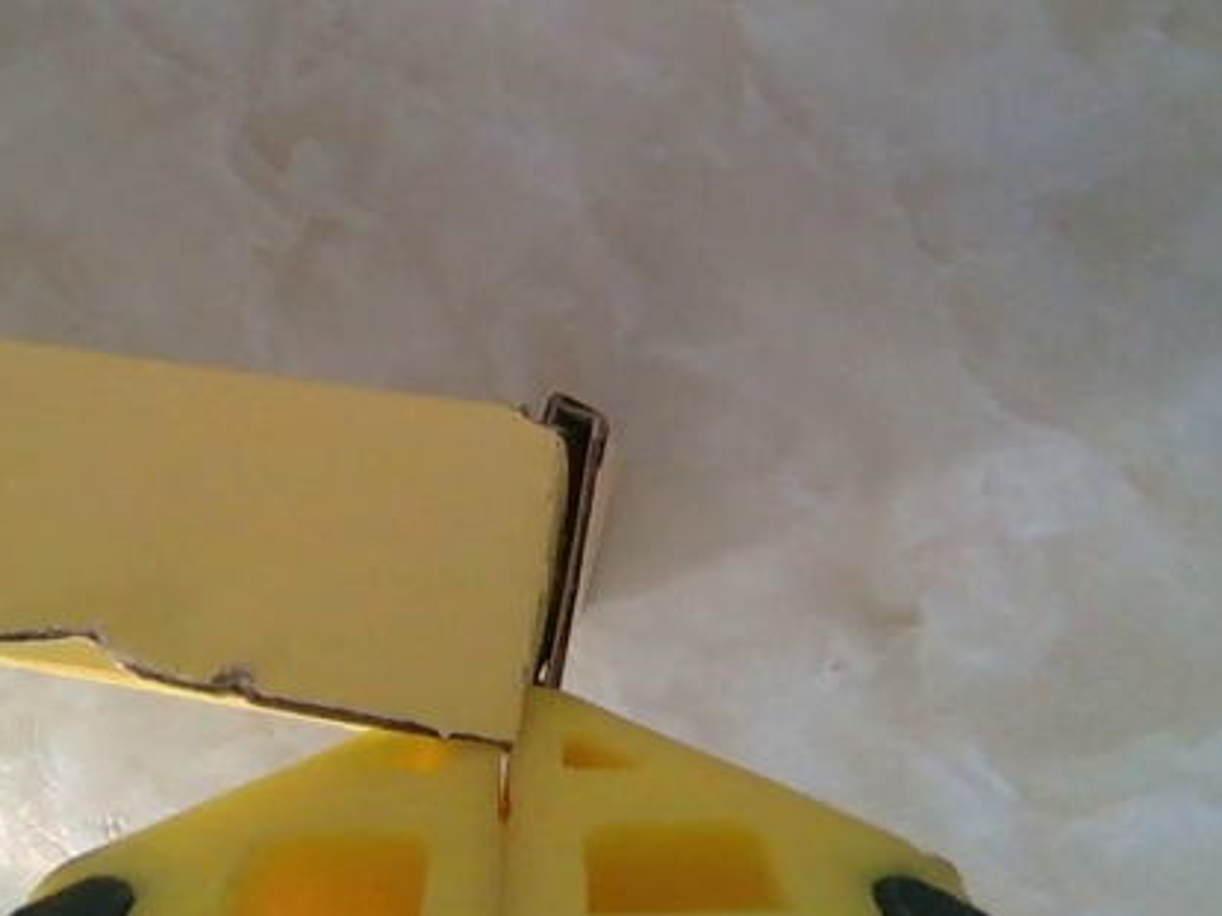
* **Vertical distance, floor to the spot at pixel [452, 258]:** 0.0 inches
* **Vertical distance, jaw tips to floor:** 5.3 inches
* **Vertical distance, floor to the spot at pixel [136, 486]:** 5.7 inches
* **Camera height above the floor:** 9.1 inches
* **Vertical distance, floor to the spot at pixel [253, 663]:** 5.9 inches
